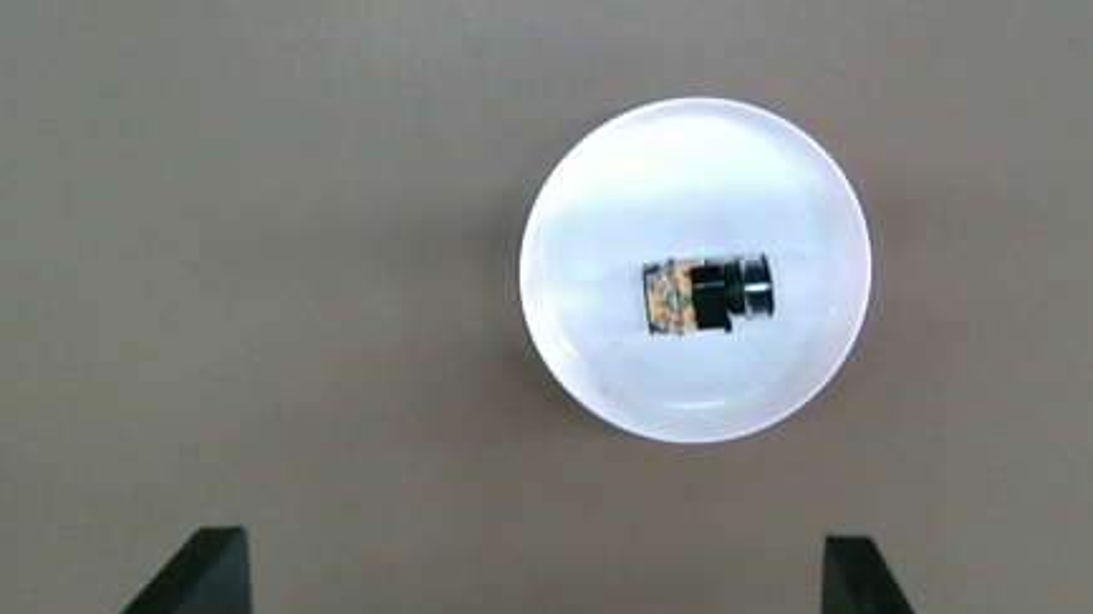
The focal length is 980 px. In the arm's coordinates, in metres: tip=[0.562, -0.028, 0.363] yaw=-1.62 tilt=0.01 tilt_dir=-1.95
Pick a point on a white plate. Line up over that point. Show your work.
White plate: pixel (685, 175)
Going straight down, the gripper lands at: (575, 235)
Offset right in the image ~ 0.059 m
Offset up in the image ~ 0.031 m
Image right, in the arm's axes = (cos(yaw), sin(yaw)) = (cos(-1.62), sin(-1.62)) = (-0.049, -0.999)
Image up, in the arm's axes = (-sin(yaw), cos(yaw)) = (0.999, -0.049)
Move = offset right * image right + offset up * image up = 0.059 * (-0.049, -0.999) + 0.031 * (0.999, -0.049) = (0.028, -0.060) m
Target = tip + move = (0.562, -0.028) + (0.028, -0.060) = (0.590, -0.088) m
Distance to move = sqrt(0.028**2 + (-0.060)**2) = 0.066 m
Already lined up (within 0.02 m)? 0.066 >= 0.02, so no
